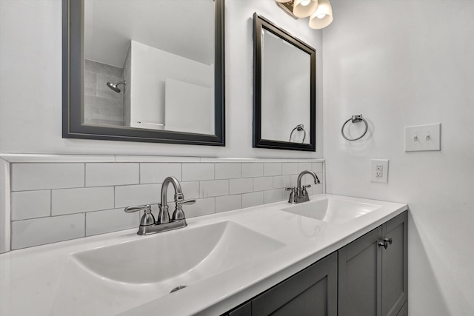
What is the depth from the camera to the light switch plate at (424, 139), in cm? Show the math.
Opposite edges: (404, 137), (441, 137)
Physical size parallel to the image plane ≈ 19.2 cm
Size in the image = 441 - 404 = 37 px
Focal length ≈ 210 px
Distance from the camera = focal length * physical size / size in the image = 210 * 19.2 / 37 = 109.0 cm
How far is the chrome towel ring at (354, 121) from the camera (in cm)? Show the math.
Opposite edges: (341, 127), (368, 127)
Physical size parallel to the image plane ≈ 17.5 cm
Size in the image = 368 - 341 = 27 px
Distance from the camera = focal length * physical size / size in the image = 210 * 17.5 / 27 = 136.1 cm
